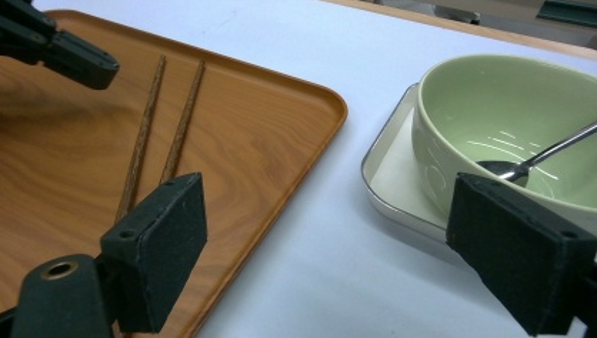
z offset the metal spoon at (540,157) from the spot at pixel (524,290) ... 10.3 cm
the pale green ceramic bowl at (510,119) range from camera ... 20.0 cm
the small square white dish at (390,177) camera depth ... 20.4 cm
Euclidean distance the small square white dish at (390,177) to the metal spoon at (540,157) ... 8.3 cm
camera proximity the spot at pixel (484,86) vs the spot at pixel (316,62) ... the spot at pixel (484,86)
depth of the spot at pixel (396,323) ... 14.5 cm
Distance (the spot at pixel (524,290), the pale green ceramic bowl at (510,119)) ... 16.8 cm
